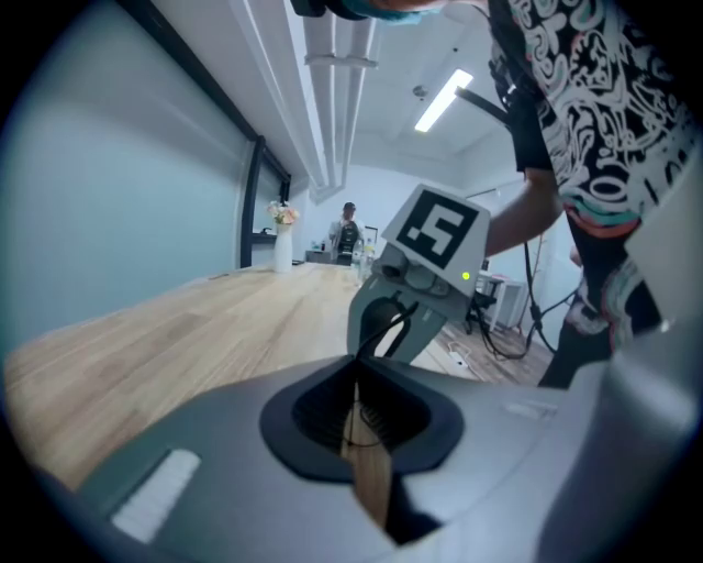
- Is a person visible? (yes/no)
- Yes
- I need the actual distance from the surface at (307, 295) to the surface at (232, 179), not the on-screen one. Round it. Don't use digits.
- One hundred twenty-four centimetres
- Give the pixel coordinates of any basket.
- Not found
